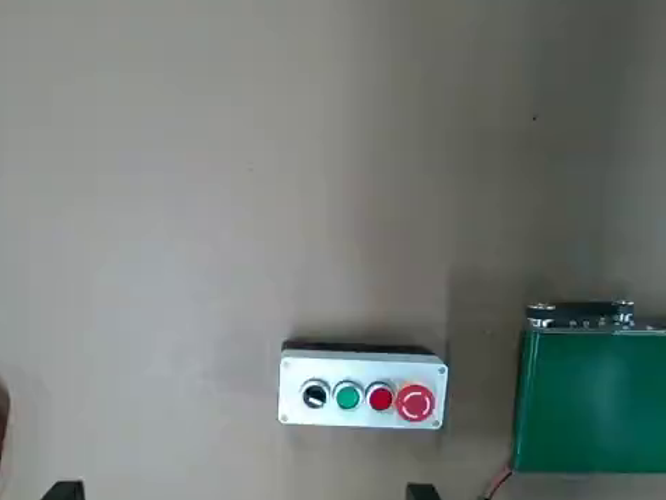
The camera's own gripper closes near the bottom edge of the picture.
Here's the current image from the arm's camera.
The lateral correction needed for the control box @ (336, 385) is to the right.
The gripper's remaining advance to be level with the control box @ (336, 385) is 38.9 centimetres.
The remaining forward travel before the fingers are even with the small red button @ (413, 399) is 37.8 centimetres.
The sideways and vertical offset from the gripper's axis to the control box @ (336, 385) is 6.1 centimetres to the right and 7.0 centimetres down.
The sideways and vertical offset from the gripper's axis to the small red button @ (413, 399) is 13.6 centimetres to the right and 8.1 centimetres down.
